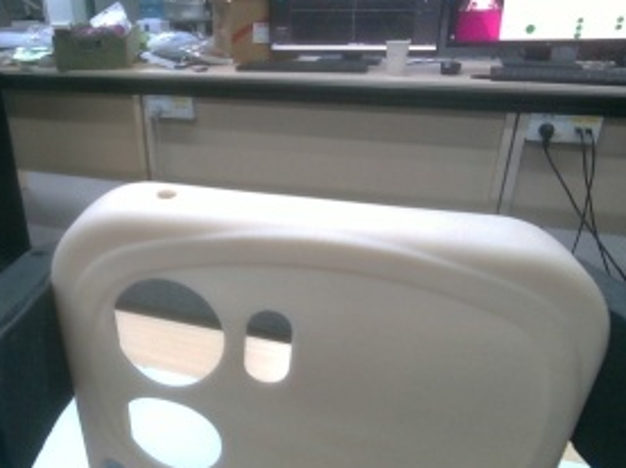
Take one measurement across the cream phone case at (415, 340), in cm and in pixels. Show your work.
True span: about 8.0 cm
Edges: (66, 340), (606, 340)
Span in the image = 606 - 66 = 540 px
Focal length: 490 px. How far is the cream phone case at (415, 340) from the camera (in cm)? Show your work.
Depth = focal length * true span / span in the image = 490 * 8.0 / 540 = 7.3 cm
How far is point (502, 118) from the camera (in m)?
1.382
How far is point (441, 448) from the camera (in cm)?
7.3
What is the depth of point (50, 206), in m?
2.574
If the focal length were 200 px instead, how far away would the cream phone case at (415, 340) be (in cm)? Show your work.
Depth = focal length * true span / span in the image = 200 * 8.0 / 540 = 3.0 cm
